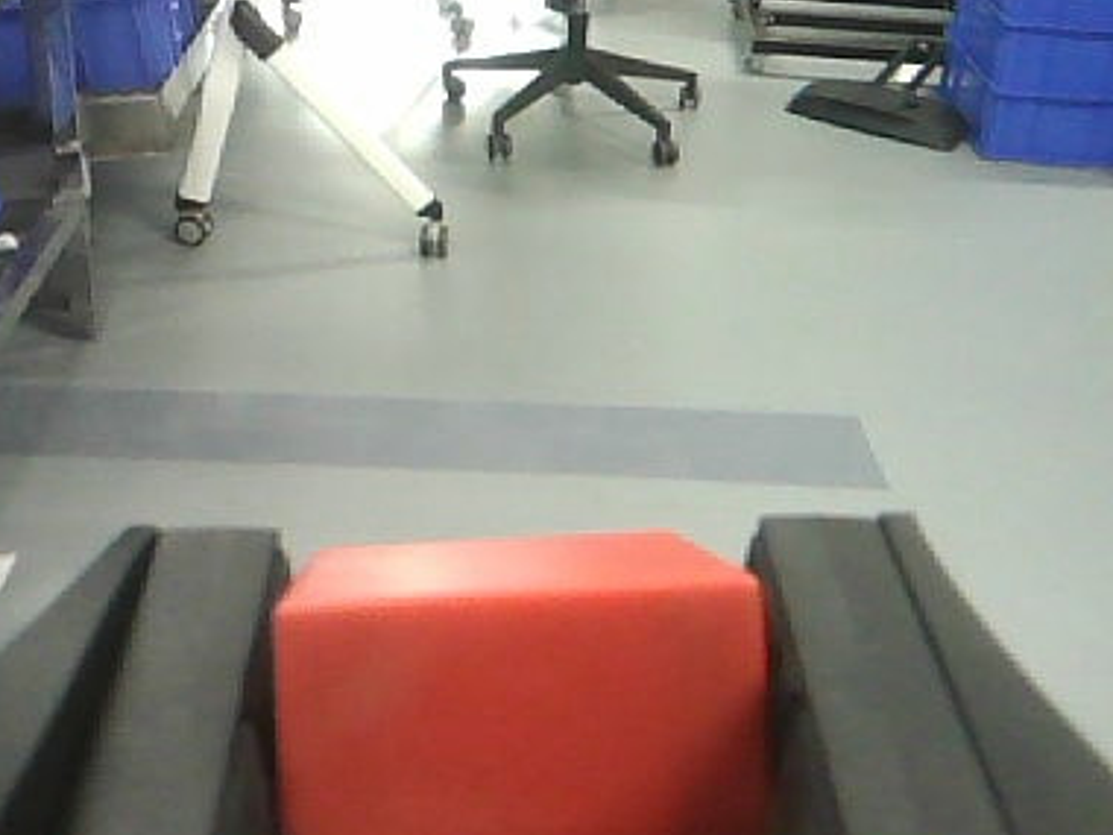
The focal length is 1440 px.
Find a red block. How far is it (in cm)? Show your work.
Location: (525, 748)
Opposite edges: (285, 797), (765, 772)
Size in the image = √((765 - 285)² + (797 - 772)²) = 481 px
True size ≈ 3.2 cm
Distance from the camera = focal length × true size / size in the image = 1440 × 3.2 / 481 = 9.6 cm
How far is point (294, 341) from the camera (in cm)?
231.6
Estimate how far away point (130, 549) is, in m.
0.10
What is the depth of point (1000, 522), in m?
1.97
